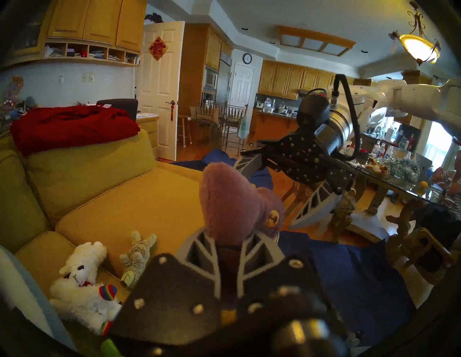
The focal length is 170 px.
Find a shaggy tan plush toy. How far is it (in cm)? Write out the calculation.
Position in the image: (137, 254)
Endpoints: (122, 283), (143, 239)
Apparent size = sqrt((143 - 122)^2 + (283 - 239)^2) = 49 px
True size ≈ 11.4 cm
Depth = focal length * true size / apparent size = 170 * 11.4 / 49 = 39.6 cm
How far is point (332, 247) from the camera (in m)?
1.41
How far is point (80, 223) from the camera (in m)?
0.47
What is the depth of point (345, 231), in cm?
170.7
